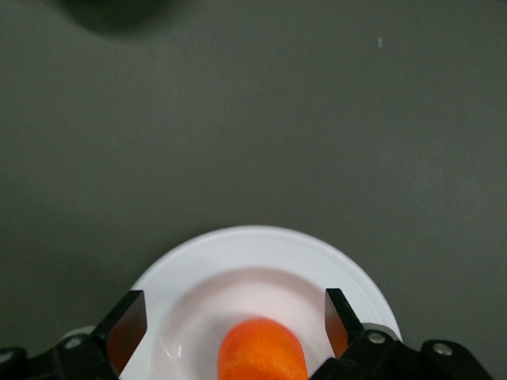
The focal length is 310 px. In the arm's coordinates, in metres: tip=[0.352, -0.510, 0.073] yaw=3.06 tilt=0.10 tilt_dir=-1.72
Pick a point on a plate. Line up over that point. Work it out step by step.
Plate: at (230, 276)
Spot straight below the gripper: (242, 275)
Gap right in the image ≈ -0.009 m
Gap up in the image ≈ -0.001 m
Image right, in the arm's axes = (cos(yaw), sin(yaw)) = (cos(3.06), sin(3.06)) = (-0.997, 0.082)
Image up, in the arm's axes = (-sin(yaw), cos(yaw)) = (-0.082, -0.997)
Move = gap right × image right + gap up × image up = -0.009 × (-0.997, 0.082) + (-0.001) × (-0.082, -0.997) = (0.009, 0.000) m
Target = tip + move = (0.352, -0.510) + (0.009, 0.000) = (0.361, -0.510) m
Distance to move = √(0.009² + 0.000²) = 0.009 m
Already lined up (within 0.02 m)? 0.009 < 0.02, so yes
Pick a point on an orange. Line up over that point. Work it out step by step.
Orange: at (259, 350)
Spot straight below the gripper: (242, 275)
Gap right in the image ≈ 0.012 m
Gap up in the image ≈ -0.042 m
Image right, in the arm's axes = (cos(yaw), sin(yaw)) = (cos(3.06), sin(3.06)) = (-0.997, 0.082)
Image up, in the arm's axes = (-sin(yaw), cos(yaw)) = (-0.082, -0.997)
Move = gap right × image right + gap up × image up = 0.012 × (-0.997, 0.082) + (-0.042) × (-0.082, -0.997) = (-0.009, 0.043) m
Target = tip + move = (0.352, -0.510) + (-0.009, 0.043) = (0.343, -0.467) m
Distance to move = √((-0.009)² + 0.043²) = 0.044 m
Already lined up (within 0.02 m)? 0.044 ≥ 0.02, so no
